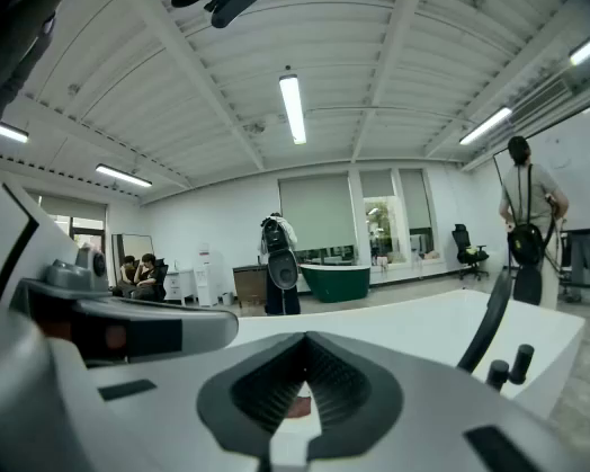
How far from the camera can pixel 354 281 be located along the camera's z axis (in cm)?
261.2

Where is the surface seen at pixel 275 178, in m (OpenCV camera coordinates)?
(-0.434, -1.246, 3.621)

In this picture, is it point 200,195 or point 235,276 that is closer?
point 235,276

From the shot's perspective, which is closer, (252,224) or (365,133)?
(365,133)

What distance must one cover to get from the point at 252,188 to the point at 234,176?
47.0cm

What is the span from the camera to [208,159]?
3.054 m

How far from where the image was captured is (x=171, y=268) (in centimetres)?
375.5

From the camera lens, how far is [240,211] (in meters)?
3.639

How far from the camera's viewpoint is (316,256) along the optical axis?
3.599m

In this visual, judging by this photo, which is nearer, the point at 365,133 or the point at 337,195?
the point at 365,133

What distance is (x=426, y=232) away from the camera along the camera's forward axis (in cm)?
328.3

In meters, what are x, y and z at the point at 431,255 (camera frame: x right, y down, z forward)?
(3.036, 0.397, 3.108)

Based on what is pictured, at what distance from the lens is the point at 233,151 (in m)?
2.950

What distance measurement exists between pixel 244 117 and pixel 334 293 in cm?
303.7

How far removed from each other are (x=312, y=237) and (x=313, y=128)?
6.838 ft

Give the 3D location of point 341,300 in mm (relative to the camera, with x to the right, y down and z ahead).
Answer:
(774, 1074, 2659)

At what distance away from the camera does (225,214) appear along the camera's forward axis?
12.033 ft

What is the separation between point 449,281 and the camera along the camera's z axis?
2542 mm

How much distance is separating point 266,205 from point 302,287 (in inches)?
74.14

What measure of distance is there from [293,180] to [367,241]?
6.852 feet

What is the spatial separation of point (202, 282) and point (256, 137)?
2.958 meters
